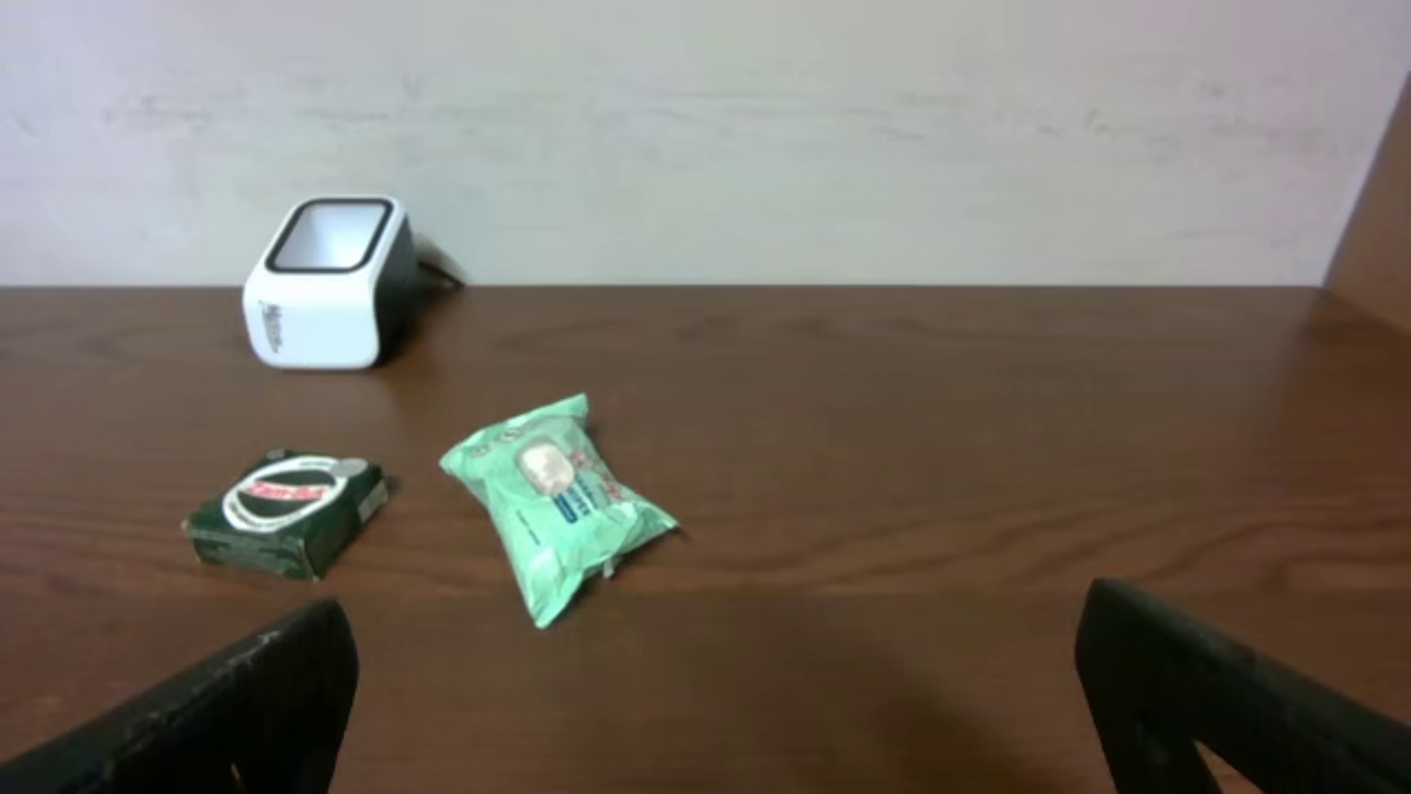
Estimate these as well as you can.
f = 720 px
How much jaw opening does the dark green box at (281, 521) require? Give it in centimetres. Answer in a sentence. The real width of the dark green box at (281, 521) is roughly 6.9 cm.
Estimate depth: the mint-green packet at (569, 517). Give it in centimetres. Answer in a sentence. The distance from the camera to the mint-green packet at (569, 517) is 31.4 cm.
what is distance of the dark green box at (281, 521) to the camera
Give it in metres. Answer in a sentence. The range from the camera to the dark green box at (281, 521) is 0.319 m.
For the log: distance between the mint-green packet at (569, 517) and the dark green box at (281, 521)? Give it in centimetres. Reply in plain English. Straight-line distance, the mint-green packet at (569, 517) to the dark green box at (281, 521): 13.1 cm.
